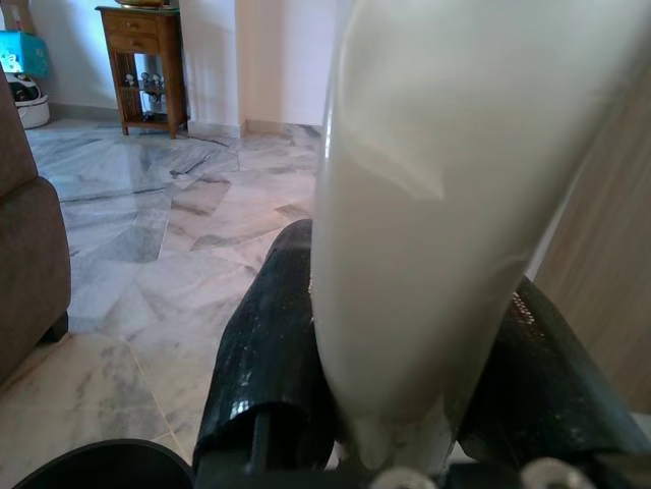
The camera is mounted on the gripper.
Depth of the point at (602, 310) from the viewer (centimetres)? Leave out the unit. 84.8
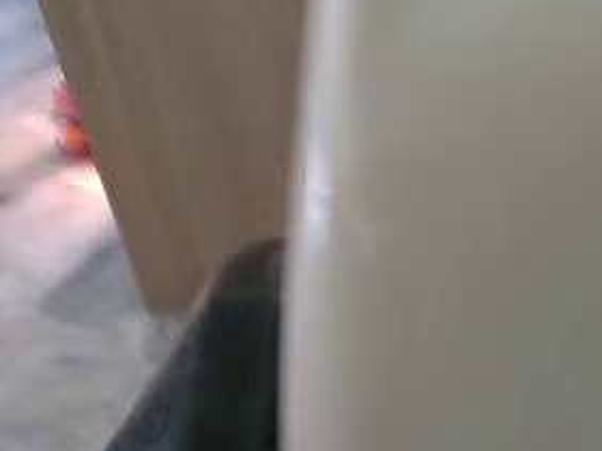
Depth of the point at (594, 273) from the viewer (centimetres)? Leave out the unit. 6.6
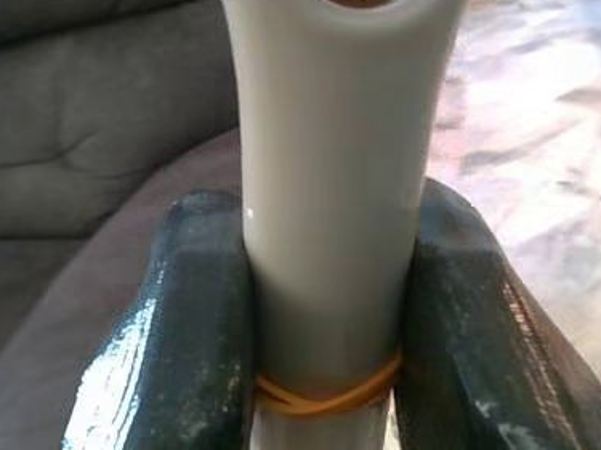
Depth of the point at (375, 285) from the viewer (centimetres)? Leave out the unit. 7.4
